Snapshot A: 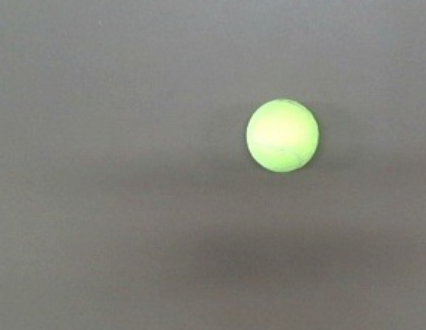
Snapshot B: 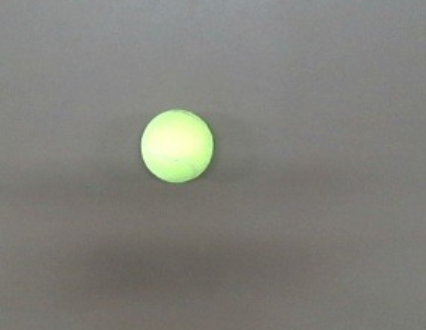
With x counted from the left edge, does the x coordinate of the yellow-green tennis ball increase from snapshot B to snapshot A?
Yes.
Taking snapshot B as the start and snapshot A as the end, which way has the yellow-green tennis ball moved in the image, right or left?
Right.
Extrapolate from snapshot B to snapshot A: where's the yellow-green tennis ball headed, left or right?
Right.
